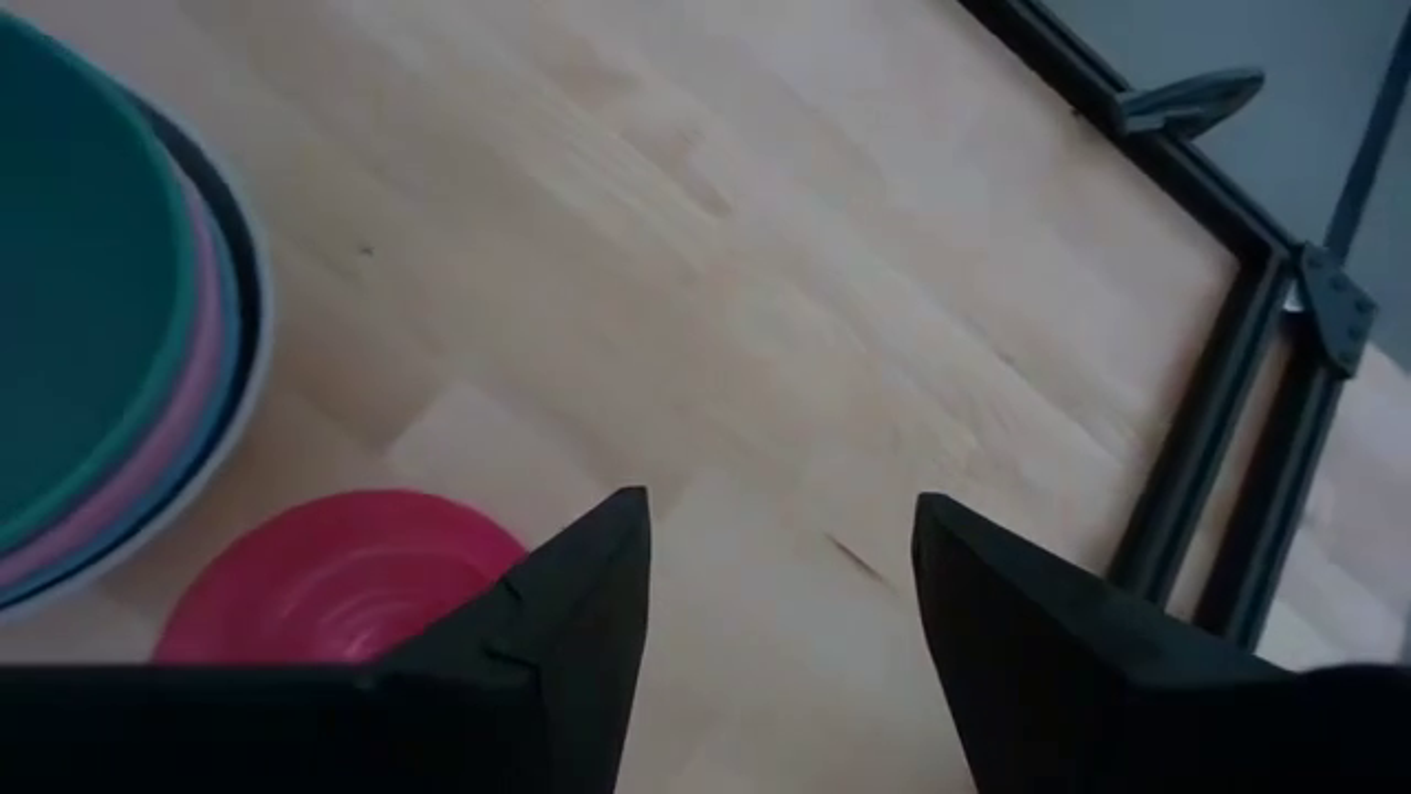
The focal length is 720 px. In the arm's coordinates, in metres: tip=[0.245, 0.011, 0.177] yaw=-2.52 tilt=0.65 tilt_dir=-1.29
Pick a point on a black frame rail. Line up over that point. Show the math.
Black frame rail: at (1149, 120)
Going straight down, the gripper lands at: (620, 558)
Error right in the picture: about 0.295 m
Error up in the picture: about 0.251 m
Picture right, in the arm's axes = (cos(yaw), sin(yaw)) = (cos(-2.52), sin(-2.52)) = (-0.813, -0.582)
Picture up, in the arm's axes = (-sin(yaw), cos(yaw)) = (0.582, -0.813)
Move = error right * picture right + error up * picture up = 0.295 * (-0.813, -0.582) + 0.251 * (0.582, -0.813) = (-0.094, -0.376) m
Target = tip + move = (0.245, 0.011) + (-0.094, -0.376) = (0.151, -0.365) m
Length of the move = sqrt((-0.094)^2 + (-0.376)^2) = 0.388 m
Lined up to begin with (within 0.02 m)? 0.388 >= 0.02, so no
